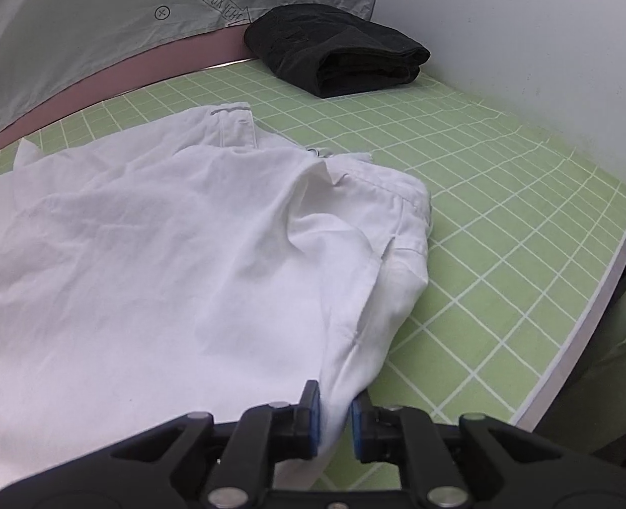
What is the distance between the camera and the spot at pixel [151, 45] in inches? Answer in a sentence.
The depth is 22.1 inches.
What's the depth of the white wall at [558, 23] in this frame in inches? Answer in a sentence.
It's about 16.5 inches away.
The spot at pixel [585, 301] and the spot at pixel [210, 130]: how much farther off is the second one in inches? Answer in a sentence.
I'd say 3.9 inches.
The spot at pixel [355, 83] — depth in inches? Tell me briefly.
Roughly 22.1 inches from the viewpoint.
